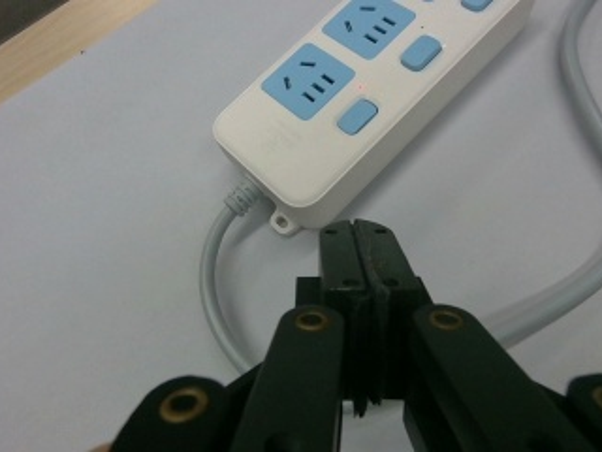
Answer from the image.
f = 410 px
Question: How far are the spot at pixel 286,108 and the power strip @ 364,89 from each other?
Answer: about 36 mm

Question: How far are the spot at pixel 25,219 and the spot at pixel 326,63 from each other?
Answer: about 194 mm

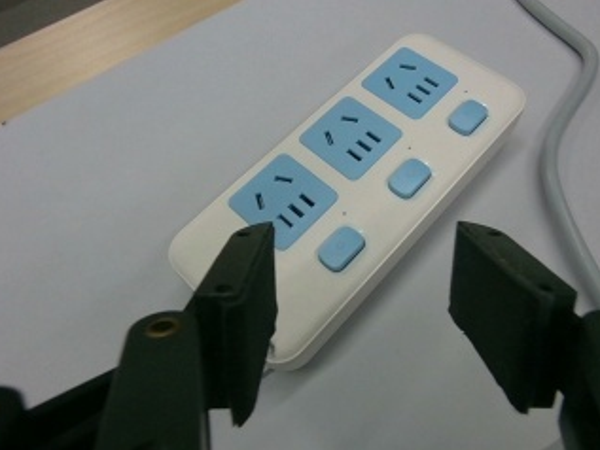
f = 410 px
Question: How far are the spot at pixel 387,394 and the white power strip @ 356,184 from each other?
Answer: about 87 mm

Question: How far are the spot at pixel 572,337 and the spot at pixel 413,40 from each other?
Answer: about 178 mm

